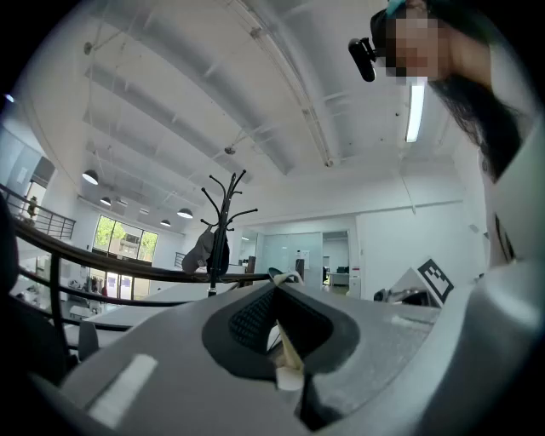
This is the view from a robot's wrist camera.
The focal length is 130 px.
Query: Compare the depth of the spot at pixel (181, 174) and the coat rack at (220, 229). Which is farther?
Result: the spot at pixel (181, 174)
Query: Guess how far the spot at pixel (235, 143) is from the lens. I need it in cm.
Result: 206.4 centimeters
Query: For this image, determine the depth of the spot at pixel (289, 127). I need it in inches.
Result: 85.5 inches
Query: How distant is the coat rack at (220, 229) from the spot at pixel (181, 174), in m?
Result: 4.029 meters
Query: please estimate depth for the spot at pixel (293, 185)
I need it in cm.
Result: 320.9 centimeters
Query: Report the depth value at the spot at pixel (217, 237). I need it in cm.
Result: 71.2 centimeters
